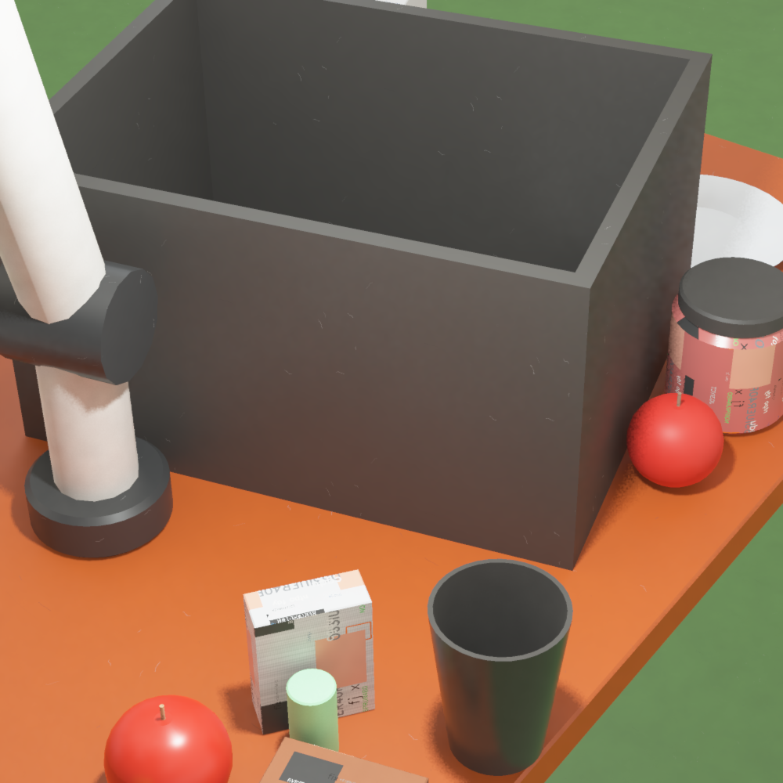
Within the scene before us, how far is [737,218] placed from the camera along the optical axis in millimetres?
1521

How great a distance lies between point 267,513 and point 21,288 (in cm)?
24.7

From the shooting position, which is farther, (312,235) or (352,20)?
(352,20)

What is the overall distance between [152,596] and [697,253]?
54.5 cm

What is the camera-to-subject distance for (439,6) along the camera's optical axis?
3708mm

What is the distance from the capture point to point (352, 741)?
1092 millimetres

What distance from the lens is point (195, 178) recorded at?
1467 millimetres

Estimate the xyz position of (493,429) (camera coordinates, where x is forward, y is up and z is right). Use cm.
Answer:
(115.7, -2.3, 6.3)

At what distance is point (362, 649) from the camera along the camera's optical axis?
107.7 cm

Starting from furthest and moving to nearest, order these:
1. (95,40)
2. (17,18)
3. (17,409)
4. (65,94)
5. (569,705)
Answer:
(95,40) → (17,409) → (65,94) → (569,705) → (17,18)

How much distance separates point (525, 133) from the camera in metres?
1.365

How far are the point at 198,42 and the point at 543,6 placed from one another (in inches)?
93.55

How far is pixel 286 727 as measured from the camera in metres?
1.098

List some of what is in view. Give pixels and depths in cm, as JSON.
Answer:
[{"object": "jar", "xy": [730, 341], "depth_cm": 125.8}, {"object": "cylinder", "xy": [313, 709], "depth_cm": 104.6}]

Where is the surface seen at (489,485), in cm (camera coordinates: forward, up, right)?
(118.5, -5.9, 6.2)

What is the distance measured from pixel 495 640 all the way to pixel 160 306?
30.8 centimetres

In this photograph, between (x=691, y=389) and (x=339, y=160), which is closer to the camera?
(x=691, y=389)

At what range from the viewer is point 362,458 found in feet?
3.976
